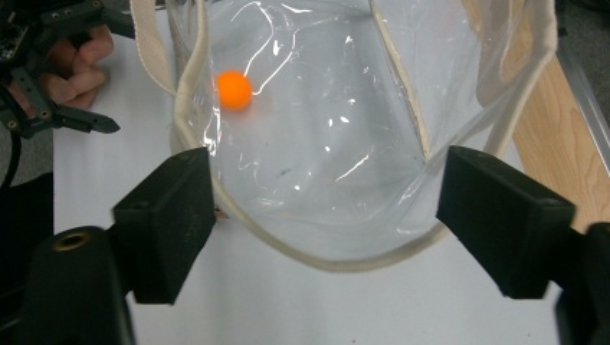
Query: What is the Euclidean distance between the spot at (121,226) and the spot at (217,72)?
a. 18.5 in
b. 12.8 in
Result: b
Query: What is the Euclidean distance between the spot at (383,293) and the spot at (299,65)?
a. 6.2 in
b. 10.3 in
Result: b
Query: What is the Euclidean distance between the spot at (451,95) and the spot at (133,255)?
a. 7.1 in
b. 14.0 in
Result: b
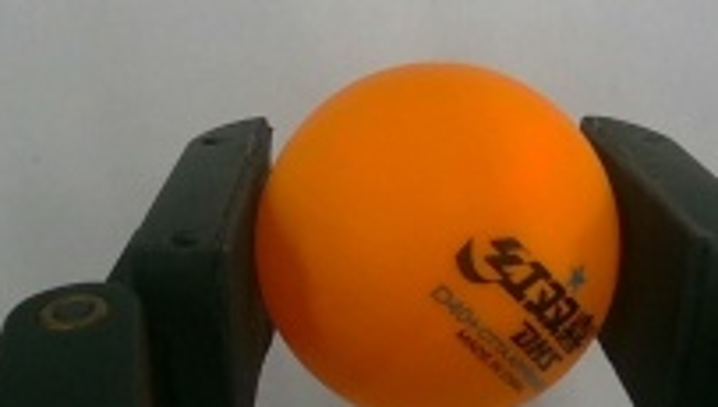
Query: What is the Euclidean distance between the spot at (189,189) and the spot at (401,376) (inches)?
Result: 1.3 in
Query: What is the Euclidean distance between the spot at (37,104) and the spot at (557,182)?
a. 8.3 in
b. 1.5 in
c. 4.7 in
d. 2.6 in
Result: c
Query: What is the Euclidean distance between the spot at (489,334) and the spot at (65,100)?
a. 3.0 in
b. 4.5 in
c. 6.7 in
d. 2.0 in
Result: b
